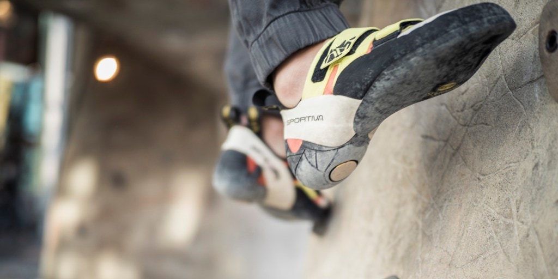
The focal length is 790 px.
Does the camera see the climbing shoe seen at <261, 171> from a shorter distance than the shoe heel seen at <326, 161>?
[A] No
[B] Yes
[A] No
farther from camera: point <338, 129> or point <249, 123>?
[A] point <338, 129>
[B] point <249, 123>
[B] point <249, 123>
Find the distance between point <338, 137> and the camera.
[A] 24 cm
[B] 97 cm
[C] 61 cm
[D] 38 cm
[C] 61 cm
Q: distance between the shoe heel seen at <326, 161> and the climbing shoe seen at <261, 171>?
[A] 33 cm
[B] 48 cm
[A] 33 cm
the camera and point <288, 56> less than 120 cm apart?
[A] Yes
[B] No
[A] Yes
